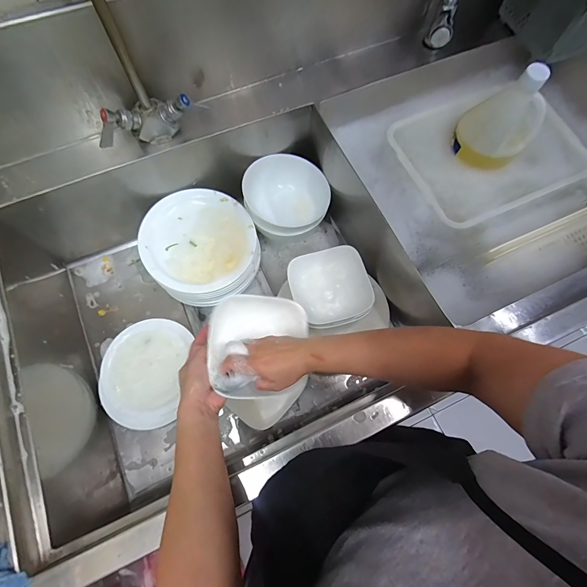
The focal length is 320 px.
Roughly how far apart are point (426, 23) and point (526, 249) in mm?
497

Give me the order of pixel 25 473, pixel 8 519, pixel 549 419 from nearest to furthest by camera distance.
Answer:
1. pixel 549 419
2. pixel 8 519
3. pixel 25 473

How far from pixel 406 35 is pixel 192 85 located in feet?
1.487

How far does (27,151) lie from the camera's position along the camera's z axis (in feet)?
1.929

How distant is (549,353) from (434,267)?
1.218 feet

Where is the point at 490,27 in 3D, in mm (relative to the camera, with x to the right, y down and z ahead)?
(435, -586, 748)

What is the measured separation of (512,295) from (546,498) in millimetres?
520

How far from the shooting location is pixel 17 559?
0.355m

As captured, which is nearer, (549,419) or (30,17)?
(549,419)

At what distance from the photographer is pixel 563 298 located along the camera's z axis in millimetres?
486

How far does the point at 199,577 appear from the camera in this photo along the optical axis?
0.869 feet

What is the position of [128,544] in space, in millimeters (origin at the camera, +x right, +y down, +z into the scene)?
(-193, 294, 362)

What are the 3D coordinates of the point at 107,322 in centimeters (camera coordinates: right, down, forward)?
(-40.1, 6.5, 69.3)

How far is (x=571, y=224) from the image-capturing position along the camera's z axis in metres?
0.652

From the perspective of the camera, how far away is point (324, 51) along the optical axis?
26.41 inches

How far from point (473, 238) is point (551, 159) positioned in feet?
0.953

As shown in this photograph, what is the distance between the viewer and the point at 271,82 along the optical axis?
658 mm

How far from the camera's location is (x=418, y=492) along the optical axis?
0.233m

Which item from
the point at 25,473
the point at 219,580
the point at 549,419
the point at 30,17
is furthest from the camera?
the point at 30,17

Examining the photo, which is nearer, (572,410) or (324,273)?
(572,410)

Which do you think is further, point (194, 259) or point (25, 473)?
point (194, 259)

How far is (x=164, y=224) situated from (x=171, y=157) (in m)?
0.129

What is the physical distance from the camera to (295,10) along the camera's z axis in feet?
1.983
